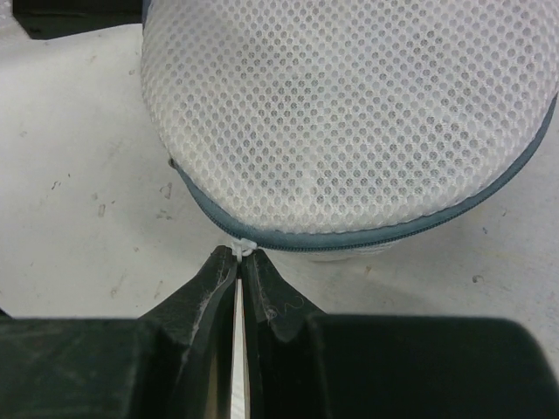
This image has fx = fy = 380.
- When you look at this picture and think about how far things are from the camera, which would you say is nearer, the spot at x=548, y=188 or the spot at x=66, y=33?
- The spot at x=66, y=33.
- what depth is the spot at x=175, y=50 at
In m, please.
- Roughly 0.143 metres.
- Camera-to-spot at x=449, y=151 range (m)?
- Roughly 0.129 metres.
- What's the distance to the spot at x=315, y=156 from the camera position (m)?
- Roughly 0.134 metres.
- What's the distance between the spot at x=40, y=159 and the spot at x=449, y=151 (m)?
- Roughly 0.354 metres.
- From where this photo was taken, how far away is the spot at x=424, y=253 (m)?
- Roughly 0.244 metres.
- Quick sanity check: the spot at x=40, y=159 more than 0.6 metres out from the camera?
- No.
